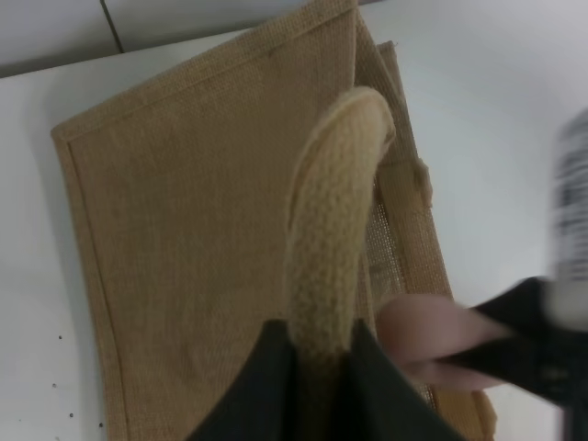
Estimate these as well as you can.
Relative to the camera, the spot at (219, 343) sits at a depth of 14.7in.
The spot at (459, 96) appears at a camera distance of 17.7in.
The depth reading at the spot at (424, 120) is 17.5in.
